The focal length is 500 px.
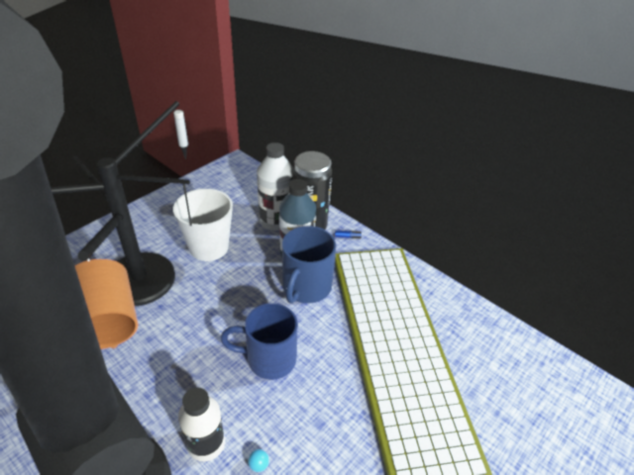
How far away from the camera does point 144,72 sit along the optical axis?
84.29 inches

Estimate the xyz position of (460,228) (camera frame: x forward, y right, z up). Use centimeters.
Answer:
(221.5, 63.9, 4.2)

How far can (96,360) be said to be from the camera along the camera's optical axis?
1.340 ft

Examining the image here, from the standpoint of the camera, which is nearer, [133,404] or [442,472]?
[442,472]

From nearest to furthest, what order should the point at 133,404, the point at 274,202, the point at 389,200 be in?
1. the point at 133,404
2. the point at 274,202
3. the point at 389,200

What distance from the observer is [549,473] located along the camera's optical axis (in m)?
0.637

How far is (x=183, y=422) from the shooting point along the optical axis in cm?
57.6

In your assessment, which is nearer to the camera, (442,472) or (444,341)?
(442,472)

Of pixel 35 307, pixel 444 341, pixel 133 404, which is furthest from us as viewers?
pixel 444 341

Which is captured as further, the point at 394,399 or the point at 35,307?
the point at 394,399

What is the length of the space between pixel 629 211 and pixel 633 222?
82 mm

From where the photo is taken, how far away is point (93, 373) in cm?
40.9

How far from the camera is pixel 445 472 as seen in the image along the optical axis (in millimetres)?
615

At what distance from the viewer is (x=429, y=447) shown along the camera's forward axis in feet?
2.091

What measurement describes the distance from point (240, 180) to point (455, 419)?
0.640m

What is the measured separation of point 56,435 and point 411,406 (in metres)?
0.439

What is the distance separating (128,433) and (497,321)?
59.2 centimetres

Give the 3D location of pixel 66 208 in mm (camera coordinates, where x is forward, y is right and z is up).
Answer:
(2188, -1104, 129)

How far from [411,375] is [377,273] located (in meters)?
0.200

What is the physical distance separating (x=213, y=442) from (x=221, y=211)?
0.354 metres

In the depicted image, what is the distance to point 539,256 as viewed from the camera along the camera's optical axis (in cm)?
210.3

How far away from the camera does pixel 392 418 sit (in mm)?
664

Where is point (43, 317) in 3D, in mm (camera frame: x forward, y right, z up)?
(335, -185, -54)
